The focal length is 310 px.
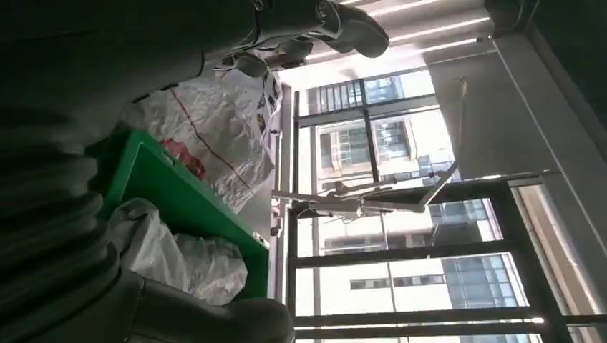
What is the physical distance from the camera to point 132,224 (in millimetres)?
255

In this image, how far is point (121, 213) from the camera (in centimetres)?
25.5

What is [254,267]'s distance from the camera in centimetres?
59.9

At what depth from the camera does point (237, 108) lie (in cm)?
52.1

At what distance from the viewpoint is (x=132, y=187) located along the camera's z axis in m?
0.366

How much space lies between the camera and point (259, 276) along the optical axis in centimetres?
59.2
